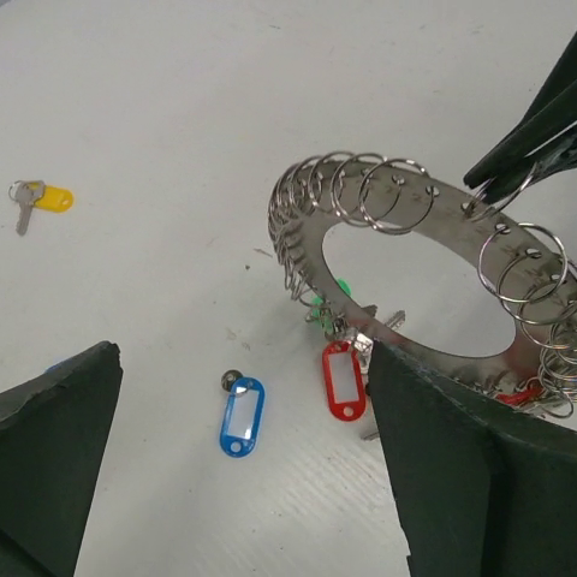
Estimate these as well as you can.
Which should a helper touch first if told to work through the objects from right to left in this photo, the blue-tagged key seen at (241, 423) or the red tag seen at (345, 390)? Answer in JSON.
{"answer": "the red tag"}

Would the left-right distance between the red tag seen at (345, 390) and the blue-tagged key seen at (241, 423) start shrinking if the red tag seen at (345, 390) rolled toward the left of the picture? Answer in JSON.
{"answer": "yes"}

